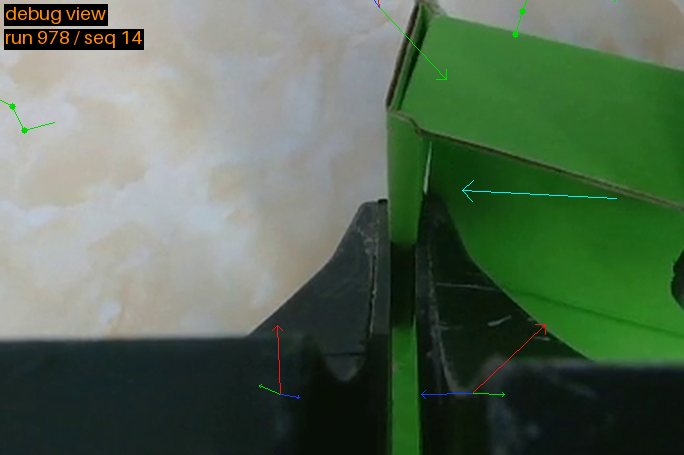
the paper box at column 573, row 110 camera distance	0.10 m
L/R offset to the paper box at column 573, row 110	Right by 0.02 m
